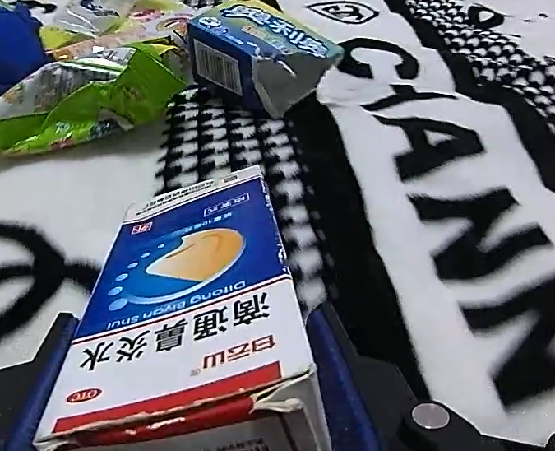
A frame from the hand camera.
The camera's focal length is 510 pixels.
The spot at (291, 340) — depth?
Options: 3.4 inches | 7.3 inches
3.4 inches
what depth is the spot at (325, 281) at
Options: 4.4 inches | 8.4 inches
8.4 inches
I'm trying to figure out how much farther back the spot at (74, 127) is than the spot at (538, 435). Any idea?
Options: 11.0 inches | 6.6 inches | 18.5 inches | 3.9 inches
3.9 inches
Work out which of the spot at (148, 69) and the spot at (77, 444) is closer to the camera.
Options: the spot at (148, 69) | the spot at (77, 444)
the spot at (77, 444)
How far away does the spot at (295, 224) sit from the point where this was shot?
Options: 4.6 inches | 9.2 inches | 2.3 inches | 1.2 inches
9.2 inches
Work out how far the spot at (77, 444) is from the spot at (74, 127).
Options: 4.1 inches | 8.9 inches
8.9 inches
